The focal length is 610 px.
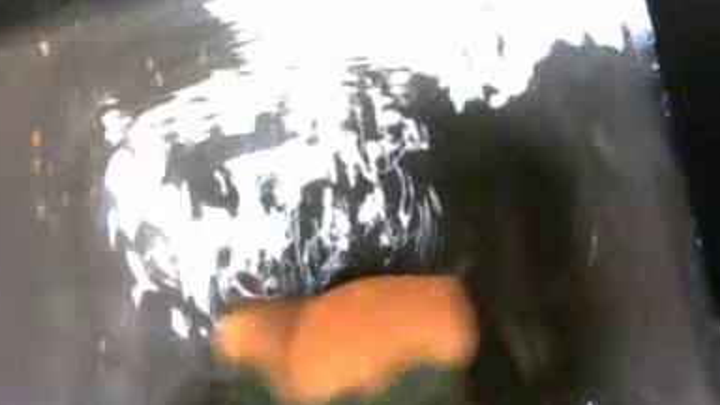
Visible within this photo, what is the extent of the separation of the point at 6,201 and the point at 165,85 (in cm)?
3.9

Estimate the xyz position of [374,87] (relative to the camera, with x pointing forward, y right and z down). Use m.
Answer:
(0.104, 0.002, -0.020)

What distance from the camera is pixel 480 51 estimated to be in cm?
10.2

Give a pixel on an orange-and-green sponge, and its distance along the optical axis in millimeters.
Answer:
[340,362], 87 millimeters

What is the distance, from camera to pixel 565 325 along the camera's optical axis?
106 millimetres

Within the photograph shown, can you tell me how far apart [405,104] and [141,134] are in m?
0.048

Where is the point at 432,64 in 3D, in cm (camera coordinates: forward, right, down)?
(10.3, 1.2, -2.3)

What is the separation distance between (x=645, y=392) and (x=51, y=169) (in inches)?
4.43

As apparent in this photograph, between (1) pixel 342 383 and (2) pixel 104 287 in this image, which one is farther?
(2) pixel 104 287

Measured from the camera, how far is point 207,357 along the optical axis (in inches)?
4.39

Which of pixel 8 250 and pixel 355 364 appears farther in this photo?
pixel 8 250

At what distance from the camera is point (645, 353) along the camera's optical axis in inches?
4.14

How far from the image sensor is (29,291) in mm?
114

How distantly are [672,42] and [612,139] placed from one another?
0.017m

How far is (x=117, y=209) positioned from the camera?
11.0 centimetres

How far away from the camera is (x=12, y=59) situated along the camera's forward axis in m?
0.109

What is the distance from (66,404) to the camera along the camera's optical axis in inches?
4.55
